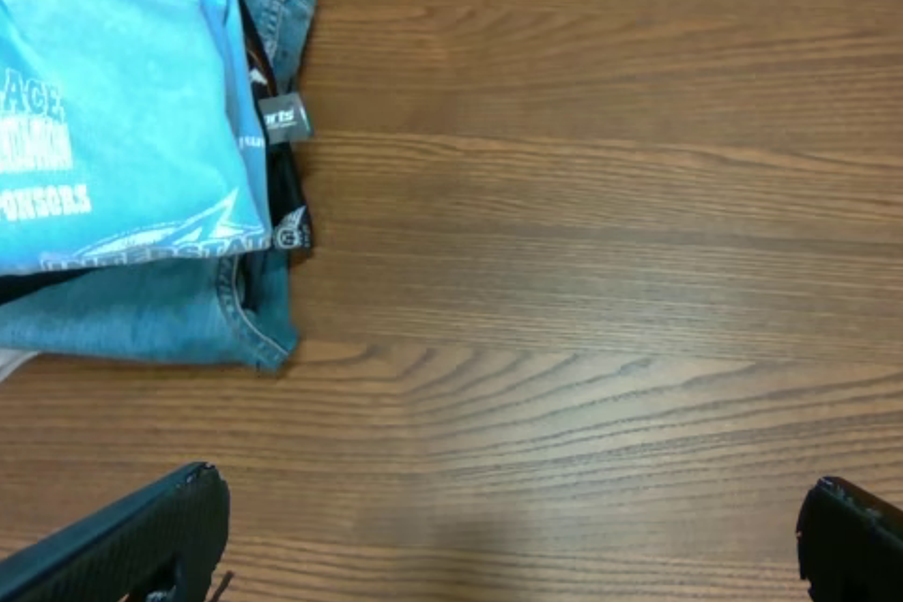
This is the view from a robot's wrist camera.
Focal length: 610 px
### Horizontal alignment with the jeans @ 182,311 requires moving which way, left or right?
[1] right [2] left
[2]

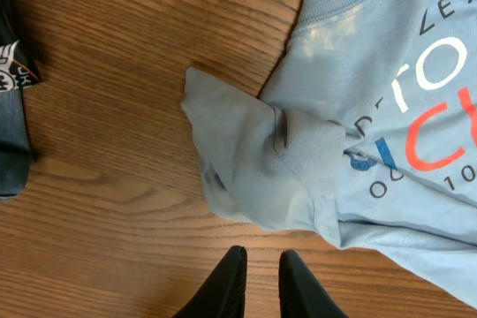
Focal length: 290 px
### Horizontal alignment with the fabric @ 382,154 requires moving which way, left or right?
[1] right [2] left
[1]

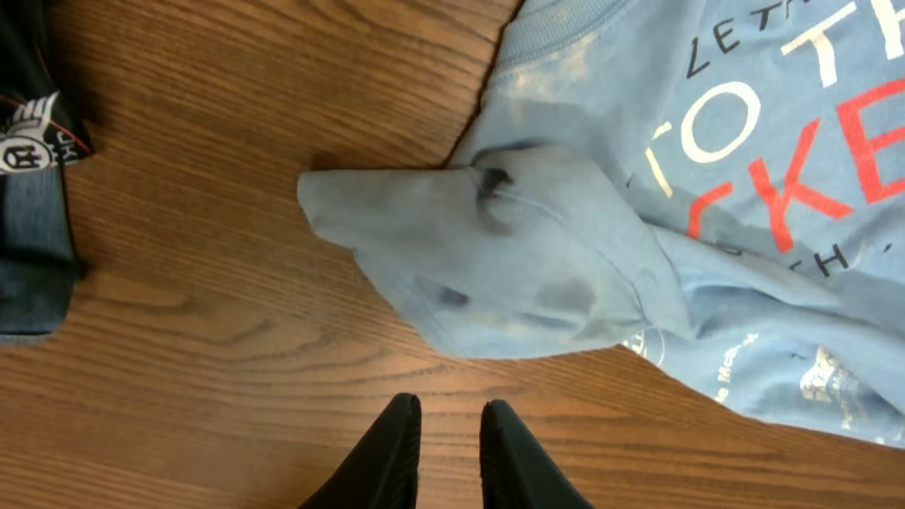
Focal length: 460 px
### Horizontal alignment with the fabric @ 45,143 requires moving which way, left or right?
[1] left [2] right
[1]

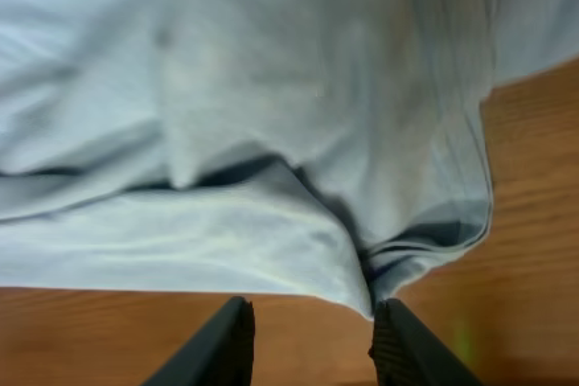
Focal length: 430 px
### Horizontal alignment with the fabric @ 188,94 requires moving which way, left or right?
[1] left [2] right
[1]

